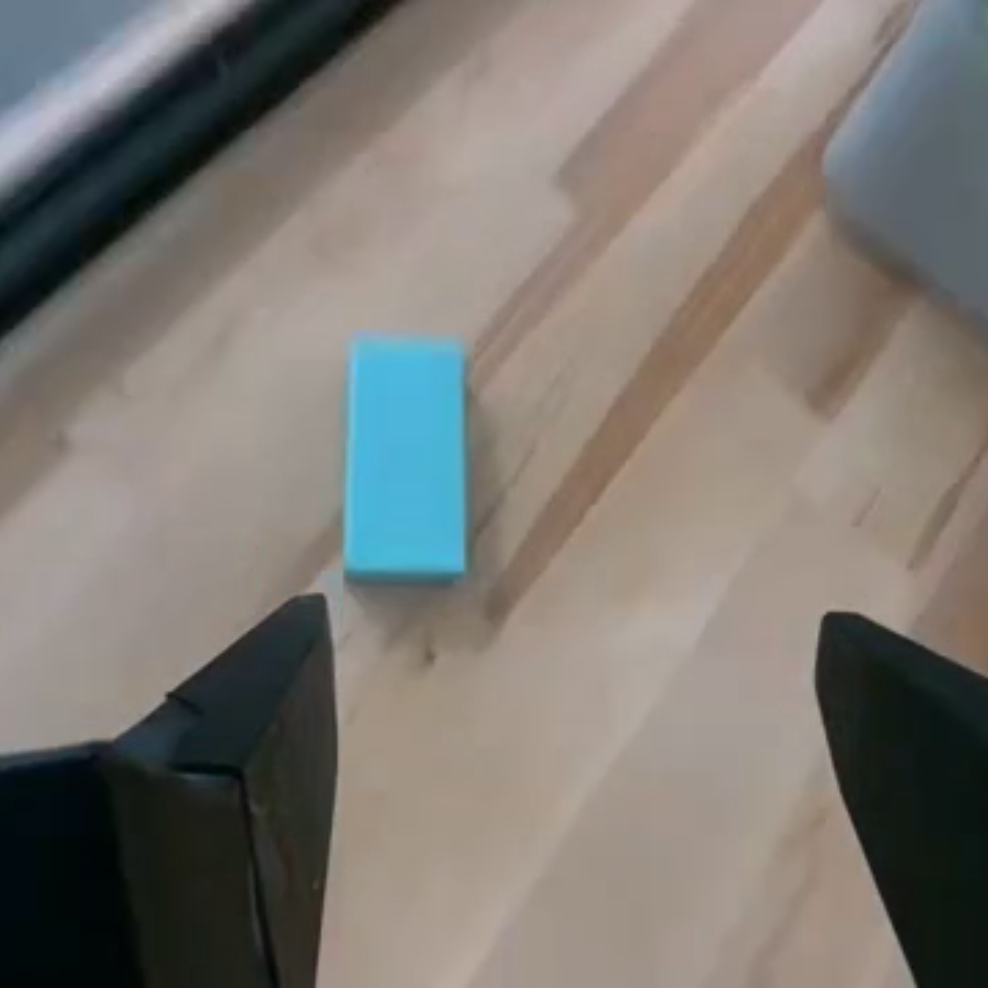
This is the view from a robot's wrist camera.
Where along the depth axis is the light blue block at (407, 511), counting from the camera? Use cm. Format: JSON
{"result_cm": 21.5}

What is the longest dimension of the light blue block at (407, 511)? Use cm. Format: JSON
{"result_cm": 6.2}

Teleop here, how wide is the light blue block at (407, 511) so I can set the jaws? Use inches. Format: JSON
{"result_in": 1.1}

